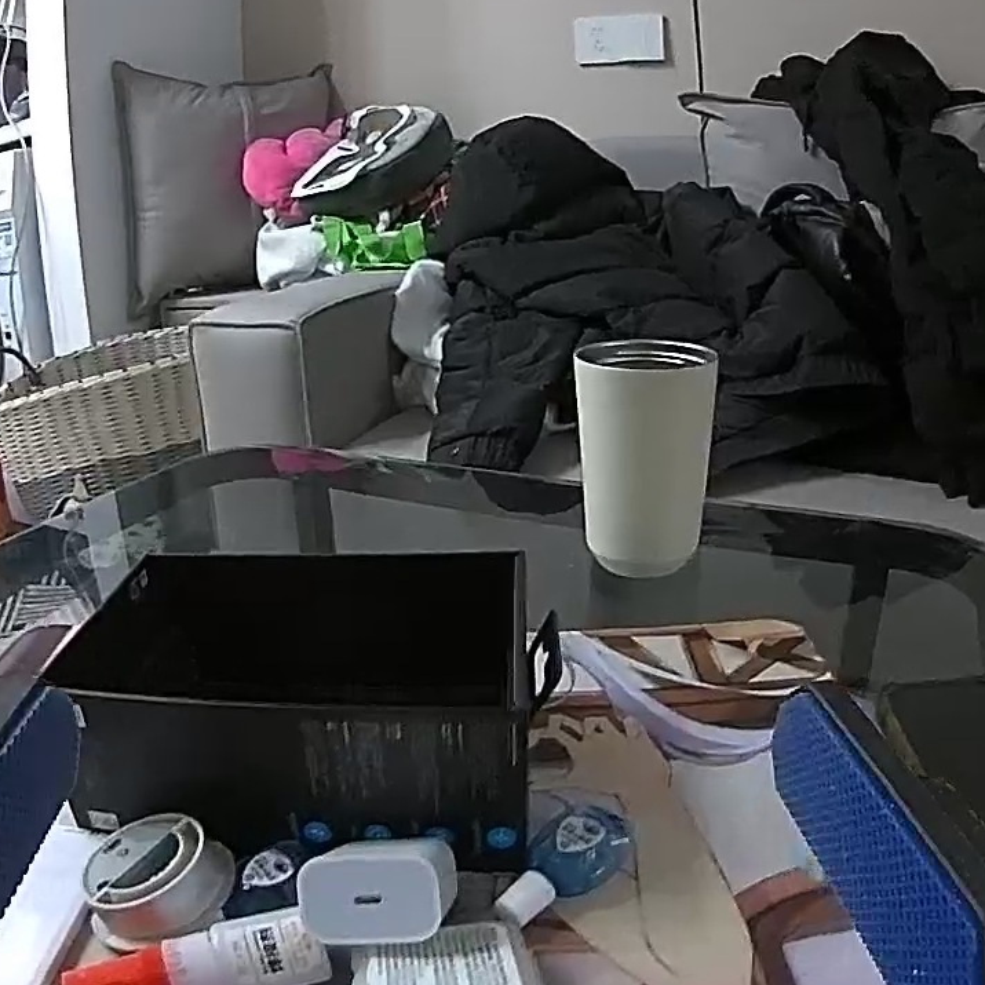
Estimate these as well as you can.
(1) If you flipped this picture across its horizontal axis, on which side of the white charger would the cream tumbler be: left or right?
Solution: Right
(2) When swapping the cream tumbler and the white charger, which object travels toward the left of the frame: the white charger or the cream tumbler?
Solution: The cream tumbler
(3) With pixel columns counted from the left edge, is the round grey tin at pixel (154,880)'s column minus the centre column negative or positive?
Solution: Negative
